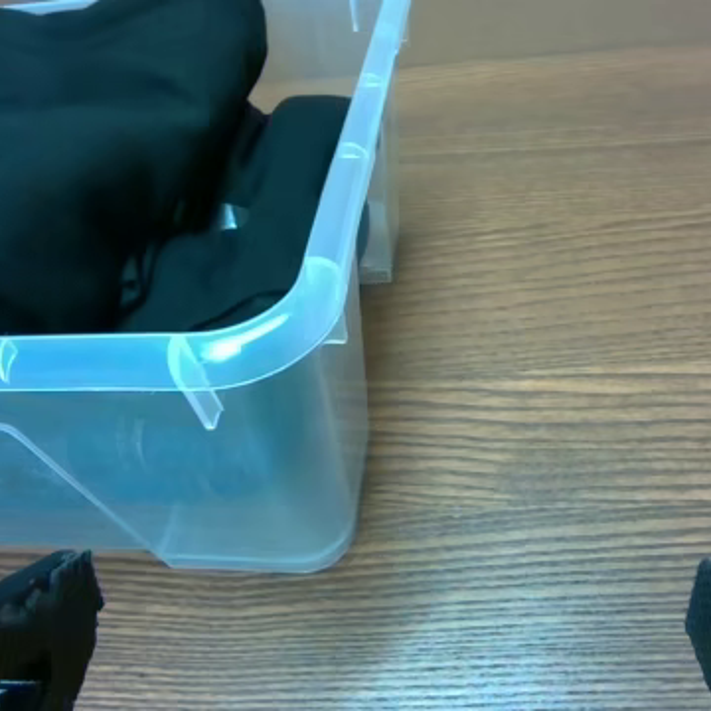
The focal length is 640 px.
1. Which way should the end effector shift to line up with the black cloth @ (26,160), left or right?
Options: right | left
left
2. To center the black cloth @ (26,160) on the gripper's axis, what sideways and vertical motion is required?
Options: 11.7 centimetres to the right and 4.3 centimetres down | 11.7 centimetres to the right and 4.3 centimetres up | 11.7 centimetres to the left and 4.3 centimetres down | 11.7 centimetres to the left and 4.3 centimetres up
11.7 centimetres to the left and 4.3 centimetres up
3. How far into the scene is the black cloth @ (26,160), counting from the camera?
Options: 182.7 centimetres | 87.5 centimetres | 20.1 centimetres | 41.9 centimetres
20.1 centimetres
